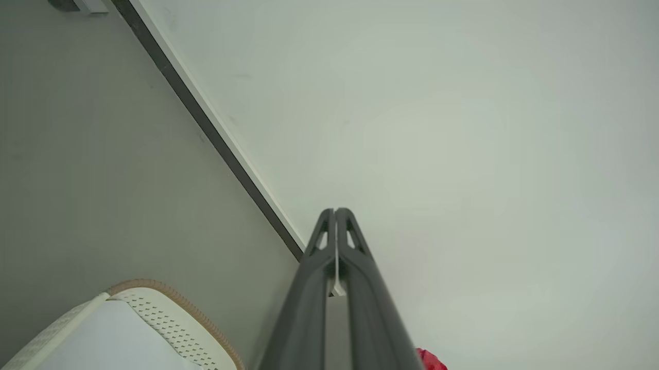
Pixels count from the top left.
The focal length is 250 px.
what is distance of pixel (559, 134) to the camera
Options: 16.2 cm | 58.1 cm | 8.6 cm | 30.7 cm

58.1 cm

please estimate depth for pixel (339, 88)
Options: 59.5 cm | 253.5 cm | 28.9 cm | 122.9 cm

59.5 cm

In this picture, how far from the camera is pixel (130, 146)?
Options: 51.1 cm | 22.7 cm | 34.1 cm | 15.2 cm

51.1 cm

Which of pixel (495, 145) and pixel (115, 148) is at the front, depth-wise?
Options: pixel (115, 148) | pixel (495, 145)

pixel (115, 148)

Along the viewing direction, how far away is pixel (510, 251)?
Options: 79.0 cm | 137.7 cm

79.0 cm

